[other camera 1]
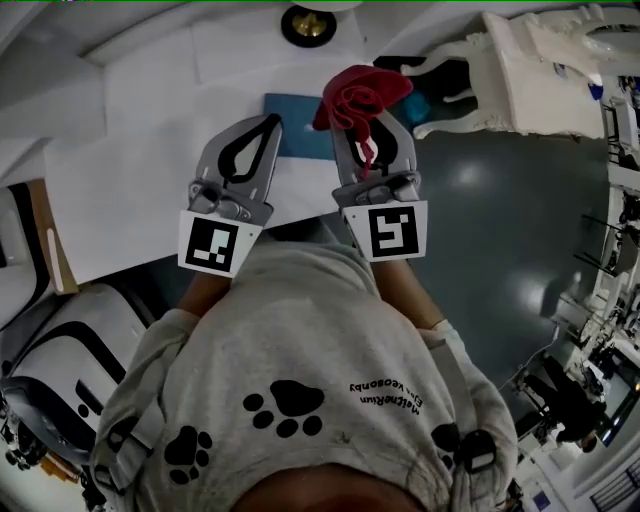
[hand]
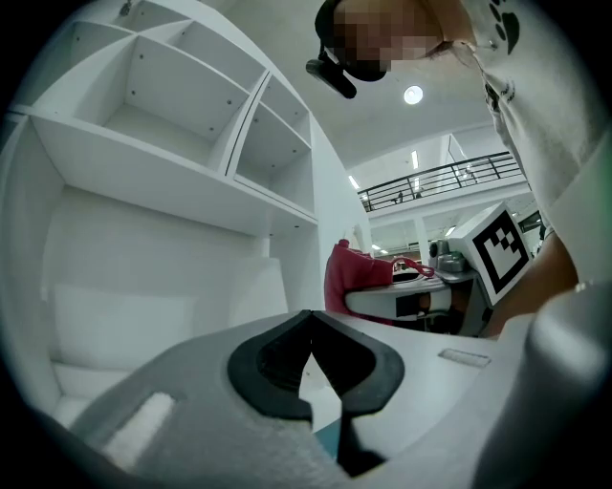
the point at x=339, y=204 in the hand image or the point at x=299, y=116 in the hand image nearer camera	The point at x=299, y=116 in the hand image.
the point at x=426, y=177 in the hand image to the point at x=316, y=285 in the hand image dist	444.0 centimetres.
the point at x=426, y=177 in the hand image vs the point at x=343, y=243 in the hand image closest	The point at x=343, y=243 in the hand image.
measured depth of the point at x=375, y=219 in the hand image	364.1 centimetres.
